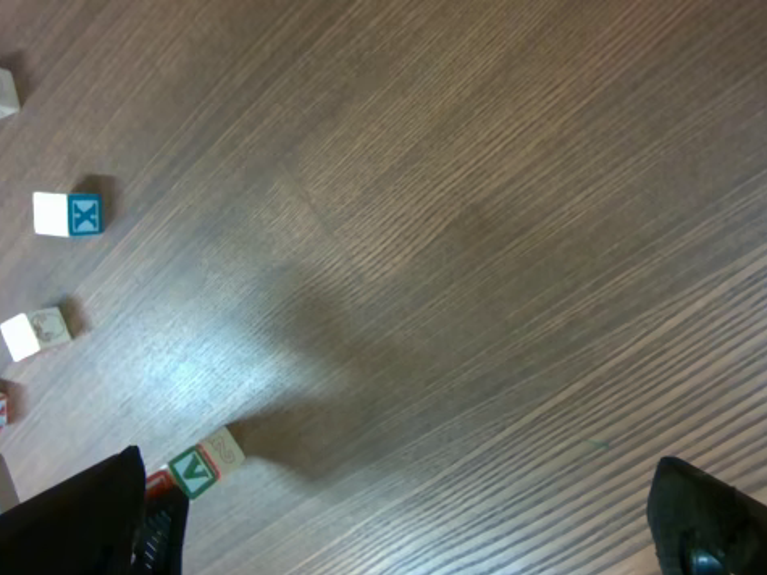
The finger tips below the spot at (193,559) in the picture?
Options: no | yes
no
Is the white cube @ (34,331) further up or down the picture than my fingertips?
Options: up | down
up
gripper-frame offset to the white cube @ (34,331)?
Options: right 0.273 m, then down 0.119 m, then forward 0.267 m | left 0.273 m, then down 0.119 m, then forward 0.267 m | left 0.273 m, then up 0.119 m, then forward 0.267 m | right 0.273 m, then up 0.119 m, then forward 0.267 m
left 0.273 m, then down 0.119 m, then forward 0.267 m
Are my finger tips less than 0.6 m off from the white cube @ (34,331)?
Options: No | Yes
Yes
